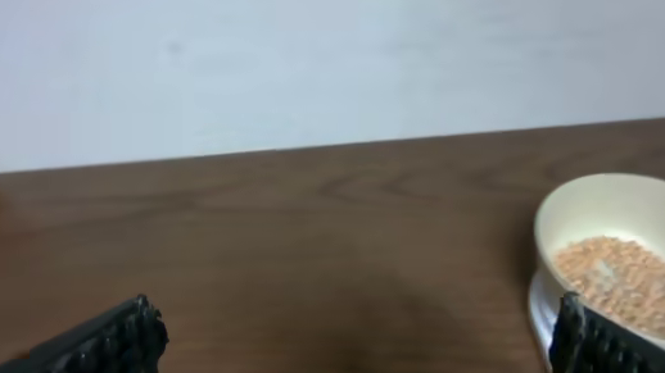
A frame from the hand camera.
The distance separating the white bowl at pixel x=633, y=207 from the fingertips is 38.6 cm.
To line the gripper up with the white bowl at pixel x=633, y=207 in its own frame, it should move 25.4 cm to the right and 12.0 cm down.
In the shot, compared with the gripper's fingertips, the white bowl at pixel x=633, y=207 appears higher.
